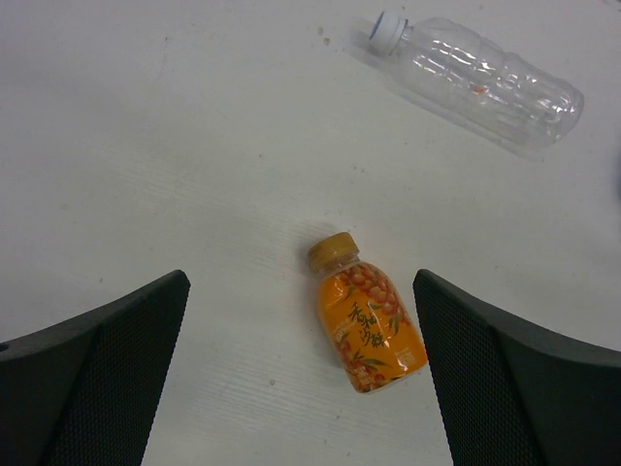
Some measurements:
### do i go right to grab the stubby orange bottle near (368, 329)? Reply YES or NO.
YES.

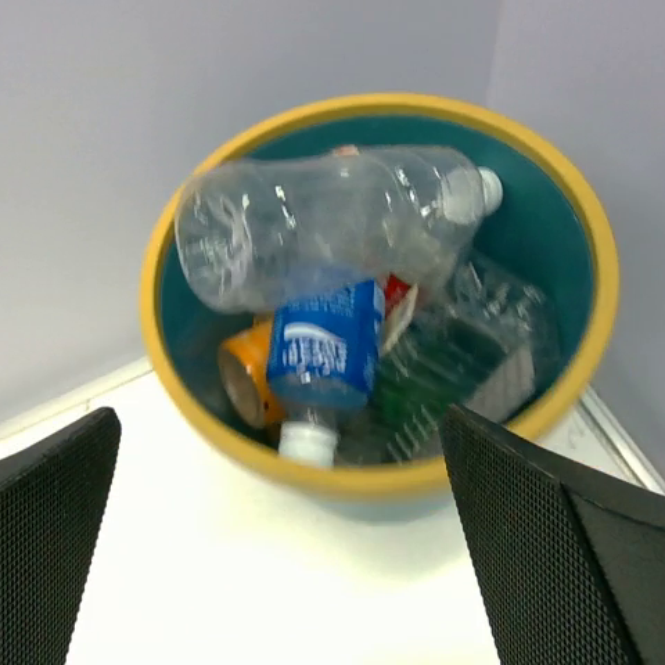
### do i go right to grab the blue-labelled bottle near (323, 347)? Reply YES or NO.
YES.

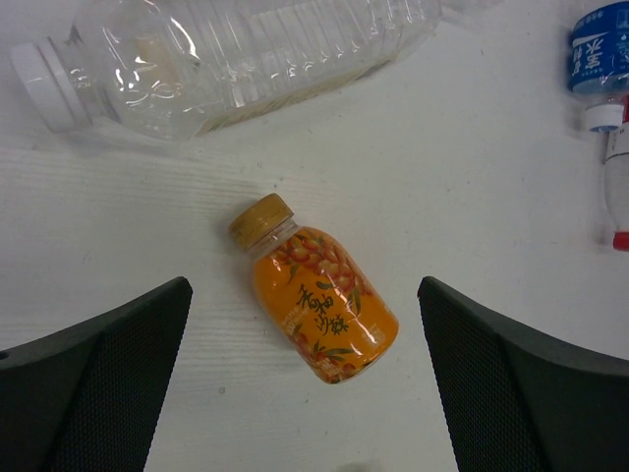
### do i go right to grab the blue-labelled bottle near (600, 59)? Reply YES or NO.
YES.

